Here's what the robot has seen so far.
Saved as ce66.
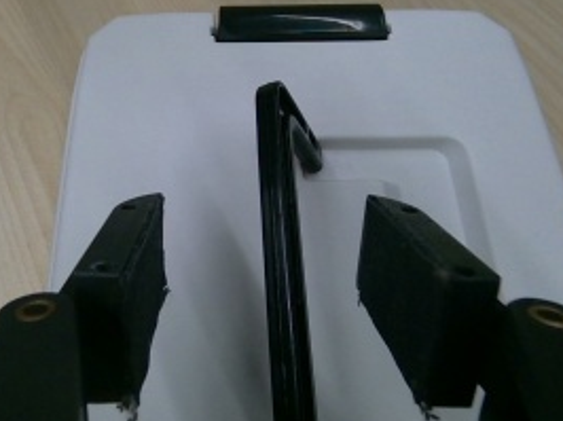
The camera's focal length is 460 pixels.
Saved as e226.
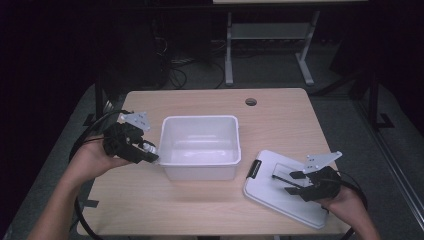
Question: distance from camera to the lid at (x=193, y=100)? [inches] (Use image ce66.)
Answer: Approximately 7 inches.

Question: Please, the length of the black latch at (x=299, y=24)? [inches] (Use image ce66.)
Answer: Somewhere around 3 inches.

